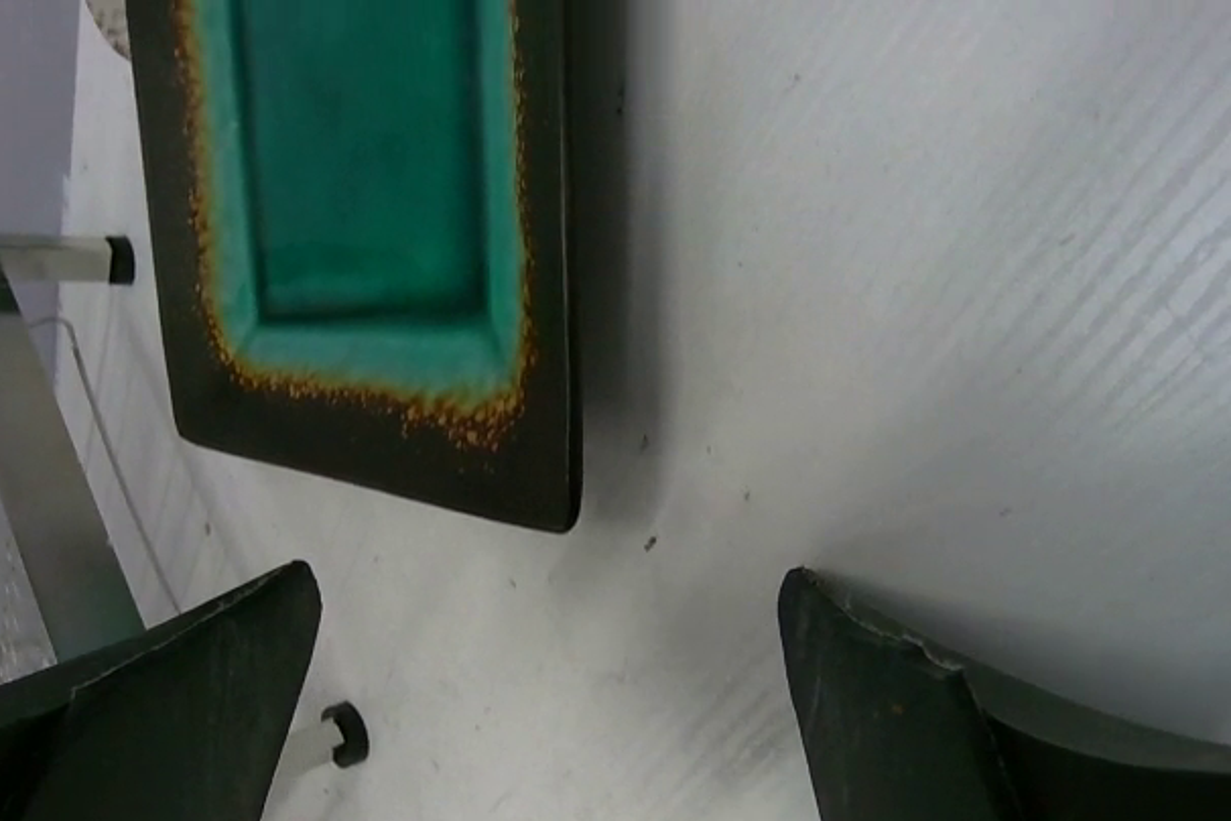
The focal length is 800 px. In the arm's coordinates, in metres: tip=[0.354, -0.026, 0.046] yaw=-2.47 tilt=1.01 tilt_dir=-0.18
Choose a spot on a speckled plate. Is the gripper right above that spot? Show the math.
Speckled plate: pixel (352, 157)
Going straight down, the gripper lands at: (663, 556)
Error right in the picture: about -0.100 m
Error up in the picture: about 0.093 m
Picture right, in the arm's axes = (cos(yaw), sin(yaw)) = (cos(-2.47), sin(-2.47)) = (-0.783, -0.622)
Picture up, in the arm's axes = (-sin(yaw), cos(yaw)) = (0.622, -0.783)
Move = error right * picture right + error up * picture up = -0.100 * (-0.783, -0.622) + 0.093 * (0.622, -0.783) = (0.136, -0.011) m
Target = tip + move = (0.354, -0.026) + (0.136, -0.011) = (0.490, -0.037) m
Length of the move = sqrt(0.136^2 + (-0.011)^2) = 0.136 m
Lined up (within 0.02 m)? 0.136 >= 0.02, so no
